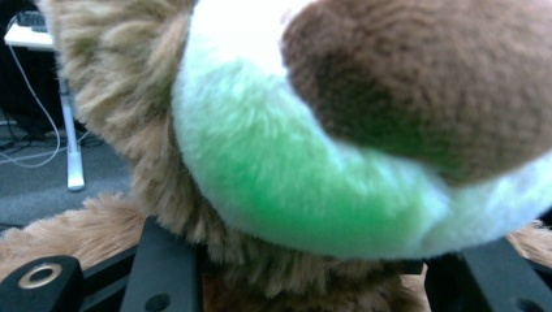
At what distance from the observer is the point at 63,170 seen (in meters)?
1.561

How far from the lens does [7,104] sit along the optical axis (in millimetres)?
1687

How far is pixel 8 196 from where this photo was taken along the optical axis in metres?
1.323

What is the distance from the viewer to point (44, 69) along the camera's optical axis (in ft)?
5.382

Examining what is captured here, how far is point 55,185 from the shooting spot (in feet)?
4.752

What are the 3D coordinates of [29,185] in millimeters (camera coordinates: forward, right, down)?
(1413, -1244, 146)

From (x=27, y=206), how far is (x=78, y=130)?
0.682 m

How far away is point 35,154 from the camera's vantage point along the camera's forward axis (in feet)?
5.396

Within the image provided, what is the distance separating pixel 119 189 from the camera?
1.521m

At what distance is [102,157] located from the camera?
1.737 metres

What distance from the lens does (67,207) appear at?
133.2 centimetres

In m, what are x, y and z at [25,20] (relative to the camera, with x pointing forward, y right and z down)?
(1.281, -1.142, -0.622)

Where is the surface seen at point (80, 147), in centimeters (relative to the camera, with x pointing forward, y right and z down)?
(171.7, -119.9, -5.4)
